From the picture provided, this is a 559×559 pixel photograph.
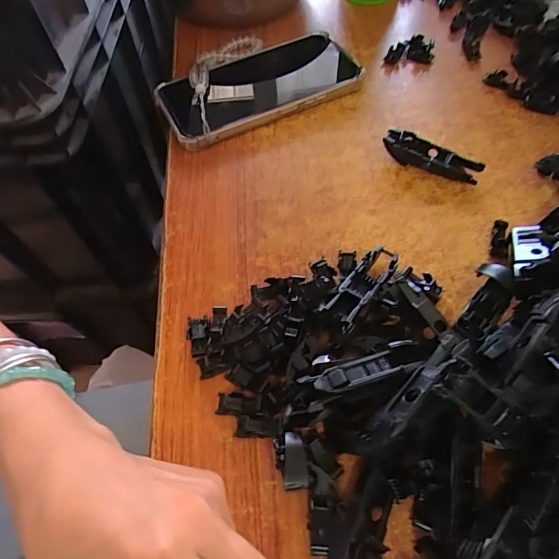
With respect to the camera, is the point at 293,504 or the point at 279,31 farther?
the point at 279,31

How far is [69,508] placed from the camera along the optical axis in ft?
0.553

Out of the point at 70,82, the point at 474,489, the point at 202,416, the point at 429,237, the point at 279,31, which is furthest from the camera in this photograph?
the point at 279,31

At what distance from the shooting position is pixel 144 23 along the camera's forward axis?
1.874 feet

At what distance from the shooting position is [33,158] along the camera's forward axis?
39.6 cm

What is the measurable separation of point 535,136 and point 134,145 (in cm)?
46.8

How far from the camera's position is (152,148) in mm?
678

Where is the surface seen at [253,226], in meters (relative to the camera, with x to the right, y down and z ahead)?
(-0.018, -0.037, 0.304)

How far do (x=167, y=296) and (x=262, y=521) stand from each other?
14.1cm

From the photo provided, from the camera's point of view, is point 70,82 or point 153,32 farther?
point 153,32

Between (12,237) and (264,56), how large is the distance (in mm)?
366

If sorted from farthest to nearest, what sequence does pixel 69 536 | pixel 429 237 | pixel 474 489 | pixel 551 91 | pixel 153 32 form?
pixel 153 32, pixel 551 91, pixel 429 237, pixel 474 489, pixel 69 536

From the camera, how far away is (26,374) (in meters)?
0.231

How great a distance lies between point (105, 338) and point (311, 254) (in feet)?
1.751

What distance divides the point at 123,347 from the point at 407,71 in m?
0.592

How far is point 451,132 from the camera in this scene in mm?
343

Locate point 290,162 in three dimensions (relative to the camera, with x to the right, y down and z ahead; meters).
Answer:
(0.009, -0.091, 0.338)

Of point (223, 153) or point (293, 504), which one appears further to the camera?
point (223, 153)

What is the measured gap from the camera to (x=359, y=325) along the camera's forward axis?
257 mm

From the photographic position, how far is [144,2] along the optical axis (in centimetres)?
53.6

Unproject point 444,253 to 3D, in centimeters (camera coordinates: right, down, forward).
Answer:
(10.9, -1.7, 28.8)

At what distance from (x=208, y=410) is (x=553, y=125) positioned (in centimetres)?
33.6

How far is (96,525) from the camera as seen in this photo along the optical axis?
0.161 meters
